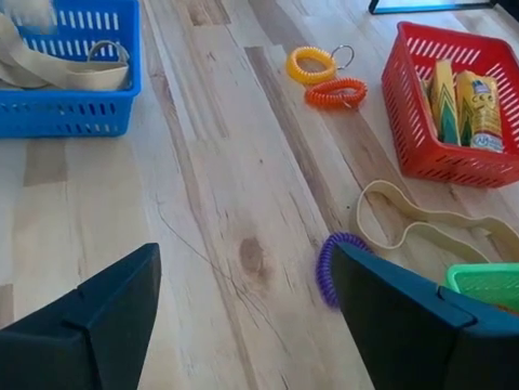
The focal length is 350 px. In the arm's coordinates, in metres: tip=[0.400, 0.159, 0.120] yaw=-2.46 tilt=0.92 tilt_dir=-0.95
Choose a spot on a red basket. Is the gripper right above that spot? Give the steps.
Red basket: pixel (456, 103)
Spot straight below the gripper: (221, 333)
Gap right in the picture ~ 0.208 m
Gap up in the picture ~ 0.189 m
Picture right, in the arm's axes = (cos(yaw), sin(yaw)) = (cos(-2.46), sin(-2.46)) = (-0.777, -0.630)
Picture up, in the arm's axes = (-sin(yaw), cos(yaw)) = (0.630, -0.777)
Move = gap right * picture right + gap up * picture up = 0.208 * (-0.777, -0.630) + 0.189 * (0.630, -0.777) = (-0.043, -0.278) m
Target = tip + move = (0.400, 0.159) + (-0.043, -0.278) = (0.357, -0.119) m
Distance to move = sqrt((-0.043)**2 + (-0.278)**2) = 0.281 m
Lined up (within 0.02 m)? 0.281 >= 0.02, so no
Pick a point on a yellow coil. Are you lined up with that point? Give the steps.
Yellow coil: pixel (309, 65)
Spot straight below the gripper: (221, 333)
Gap right in the picture ~ 0.093 m
Gap up in the picture ~ 0.266 m
Picture right, in the arm's axes = (cos(yaw), sin(yaw)) = (cos(-2.46), sin(-2.46)) = (-0.777, -0.630)
Picture up, in the arm's axes = (-sin(yaw), cos(yaw)) = (0.630, -0.777)
Move = gap right * picture right + gap up * picture up = 0.093 * (-0.777, -0.630) + 0.266 * (0.630, -0.777) = (0.095, -0.265) m
Target = tip + move = (0.400, 0.159) + (0.095, -0.265) = (0.495, -0.106) m
Distance to move = sqrt(0.095**2 + (-0.265)**2) = 0.282 m
Lined up (within 0.02 m)? 0.282 >= 0.02, so no
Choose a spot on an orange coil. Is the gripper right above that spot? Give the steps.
Orange coil: pixel (335, 93)
Spot straight below the gripper: (221, 333)
Gap right in the picture ~ 0.112 m
Gap up in the picture ~ 0.224 m
Picture right, in the arm's axes = (cos(yaw), sin(yaw)) = (cos(-2.46), sin(-2.46)) = (-0.777, -0.630)
Picture up, in the arm's axes = (-sin(yaw), cos(yaw)) = (0.630, -0.777)
Move = gap right * picture right + gap up * picture up = 0.112 * (-0.777, -0.630) + 0.224 * (0.630, -0.777) = (0.054, -0.245) m
Target = tip + move = (0.400, 0.159) + (0.054, -0.245) = (0.454, -0.086) m
Distance to move = sqrt(0.054**2 + (-0.245)**2) = 0.251 m
Lined up (within 0.02 m)? 0.251 >= 0.02, so no
